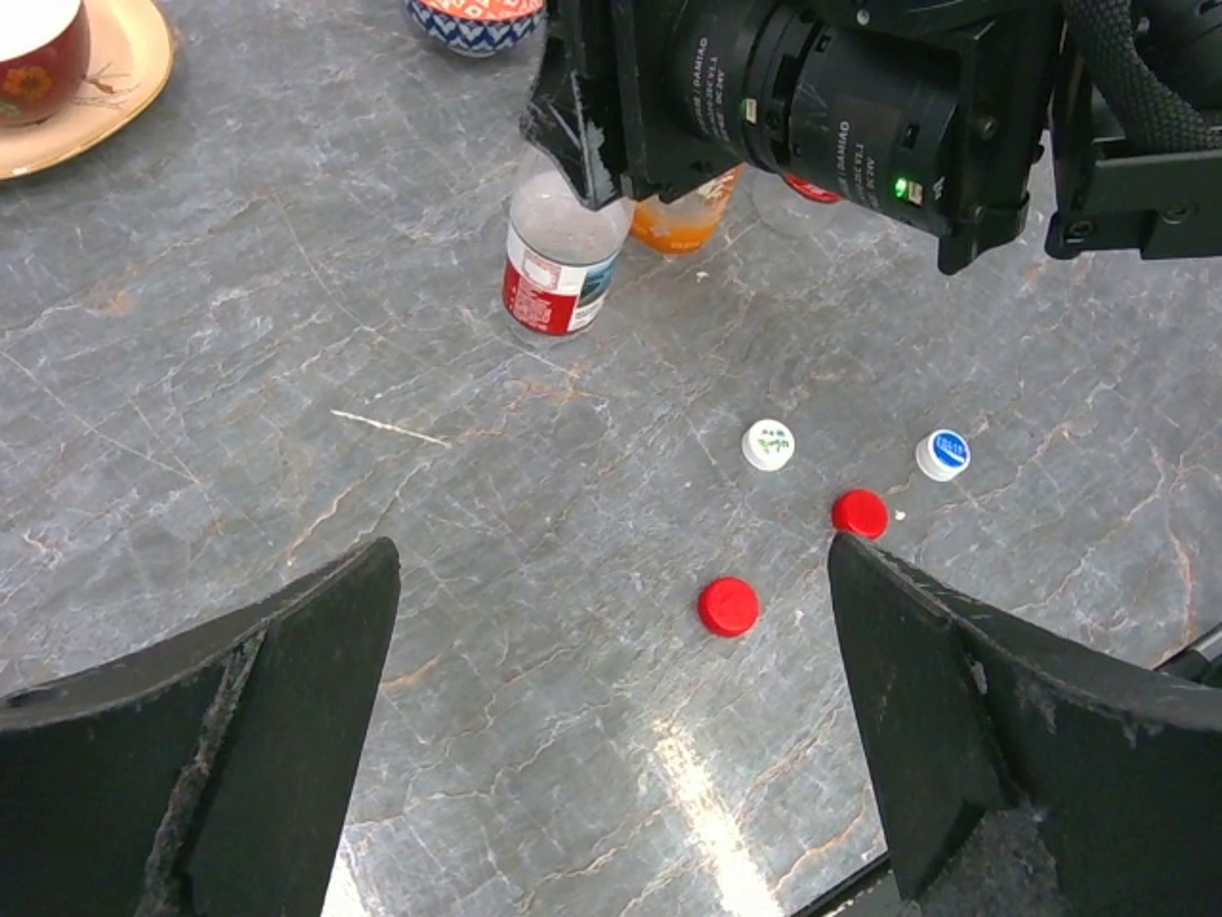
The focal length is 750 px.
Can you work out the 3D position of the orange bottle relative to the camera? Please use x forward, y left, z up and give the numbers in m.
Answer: 0.475, -0.035, 0.148
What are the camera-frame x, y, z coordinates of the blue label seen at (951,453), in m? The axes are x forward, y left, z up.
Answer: 0.471, -0.208, 0.005
